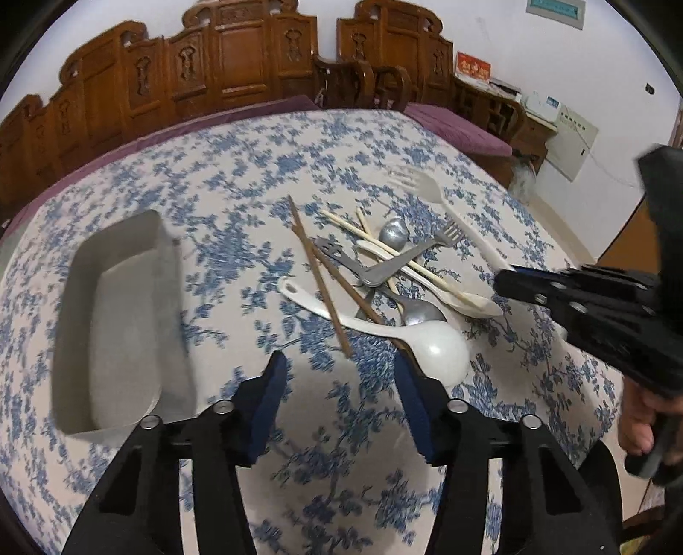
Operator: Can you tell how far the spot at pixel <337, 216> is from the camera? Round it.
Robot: 29 cm
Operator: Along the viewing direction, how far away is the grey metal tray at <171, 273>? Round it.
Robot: 21 cm
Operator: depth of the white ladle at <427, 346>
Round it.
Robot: 19 cm
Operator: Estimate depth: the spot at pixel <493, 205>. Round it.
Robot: 35 cm
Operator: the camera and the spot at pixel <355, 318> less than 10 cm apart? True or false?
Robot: False
